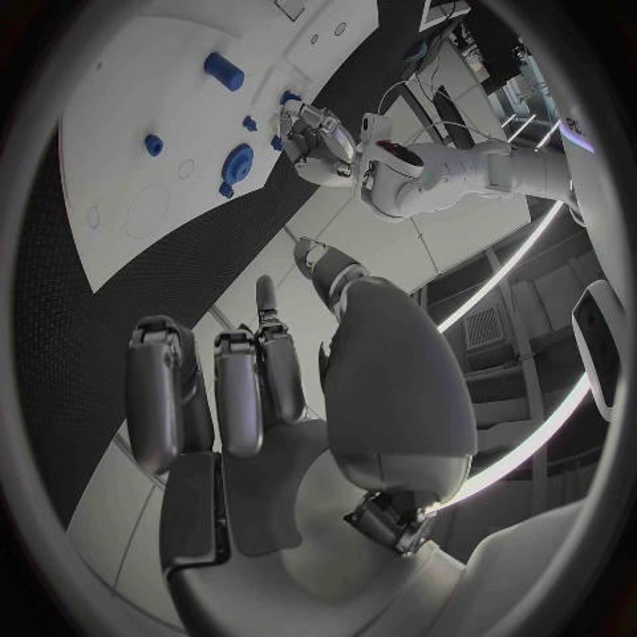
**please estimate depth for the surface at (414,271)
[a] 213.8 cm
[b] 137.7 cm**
[b] 137.7 cm

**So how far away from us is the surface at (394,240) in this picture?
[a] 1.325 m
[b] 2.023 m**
[a] 1.325 m

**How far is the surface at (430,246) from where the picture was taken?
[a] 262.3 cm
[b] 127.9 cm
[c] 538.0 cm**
[b] 127.9 cm

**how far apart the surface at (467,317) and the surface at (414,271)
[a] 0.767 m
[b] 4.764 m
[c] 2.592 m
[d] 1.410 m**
[d] 1.410 m

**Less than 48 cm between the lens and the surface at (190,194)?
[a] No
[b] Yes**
[b] Yes

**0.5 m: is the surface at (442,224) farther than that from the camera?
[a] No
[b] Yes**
[b] Yes

